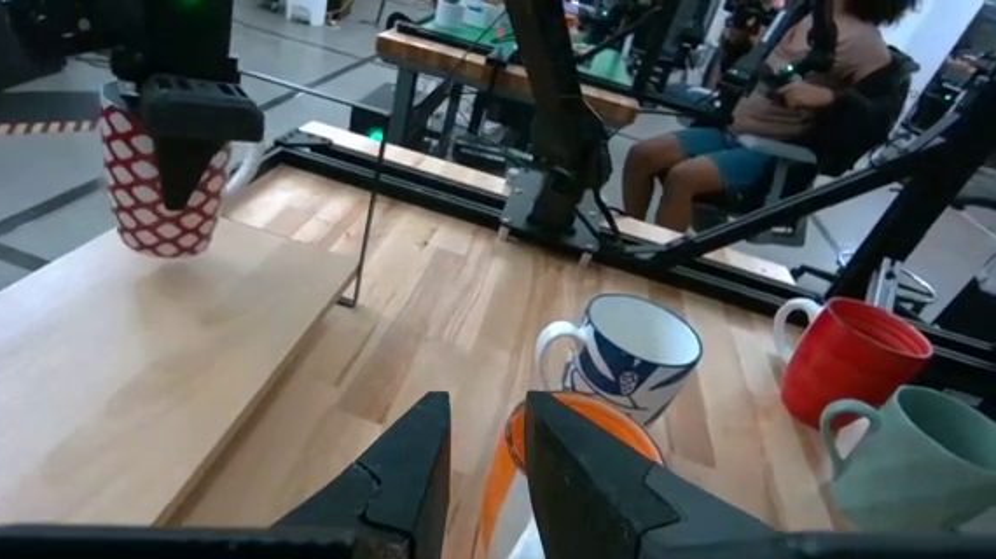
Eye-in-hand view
Q: With depth held fixed, what translation aligns the gripper with the pale green mug @ x=914, y=483? I need it in millimeters.
A: 324 mm right, 189 mm down
Q: By how much should the gripper move forward to bring its tips level with the blue mug @ x=615, y=365? I need it in millimeters.
A: around 253 mm
Q: How far forward, along the gripper's axis, is the pale green mug @ x=914, y=483 from the tips of the jaws? I need it in millimeters.
A: around 239 mm
Q: The gripper must shift which way to line up with the blue mug @ x=615, y=365, left or right?
A: right
